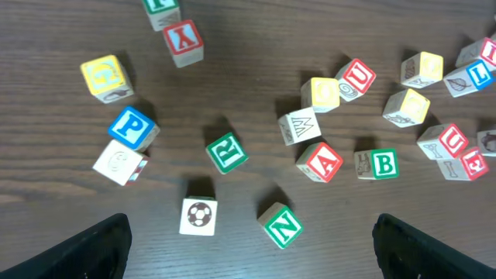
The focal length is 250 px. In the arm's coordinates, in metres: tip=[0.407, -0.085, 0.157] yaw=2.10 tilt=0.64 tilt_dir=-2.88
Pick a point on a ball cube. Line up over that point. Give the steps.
Ball cube: pixel (200, 215)
Spot straight below the gripper: (217, 197)
Gap right in the image ≈ -0.017 m
Gap up in the image ≈ -0.013 m
Image right, in the arm's axes = (cos(yaw), sin(yaw)) = (cos(2.10), sin(2.10)) = (-0.505, 0.863)
Image up, in the arm's axes = (-sin(yaw), cos(yaw)) = (-0.863, -0.505)
Move = gap right × image right + gap up × image up = -0.017 × (-0.505, 0.863) + (-0.013) × (-0.863, -0.505) = (0.020, -0.008) m
Goal = tip + move = (0.407, -0.085) + (0.020, -0.008) = (0.427, -0.093) m
Length of the move = √(0.020² + (-0.008)²) = 0.022 m
Lined up before moving (within 0.02 m)? 0.022 ≥ 0.02, so no
